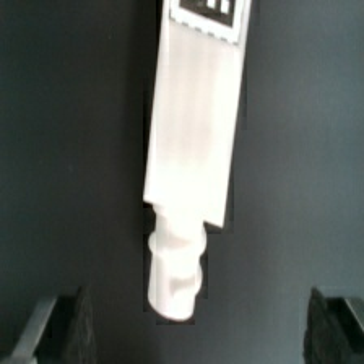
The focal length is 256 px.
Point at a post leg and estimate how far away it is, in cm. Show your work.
Pixel: (195, 130)
Edge pixels: (148, 153), (229, 162)
Apparent span = √((229 - 148)² + (162 - 153)²) = 81 px
Actual span ≈ 3.1 cm
Distance = focal length × actual span / apparent span = 256 × 3.1 / 81 = 9.8 cm
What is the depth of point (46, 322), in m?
0.07
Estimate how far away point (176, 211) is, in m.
0.10
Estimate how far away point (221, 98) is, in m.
0.10
